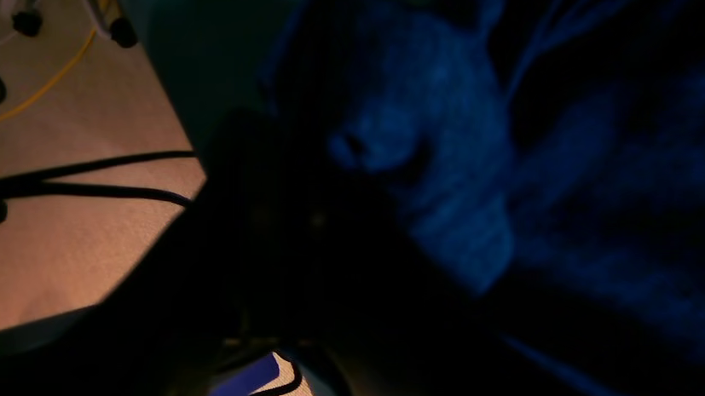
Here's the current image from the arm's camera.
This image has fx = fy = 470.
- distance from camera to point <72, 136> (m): 1.30
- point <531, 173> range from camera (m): 0.14
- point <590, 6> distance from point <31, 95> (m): 1.64
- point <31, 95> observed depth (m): 1.34
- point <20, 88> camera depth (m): 1.36
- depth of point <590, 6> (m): 0.13
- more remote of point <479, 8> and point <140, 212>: point <140, 212>
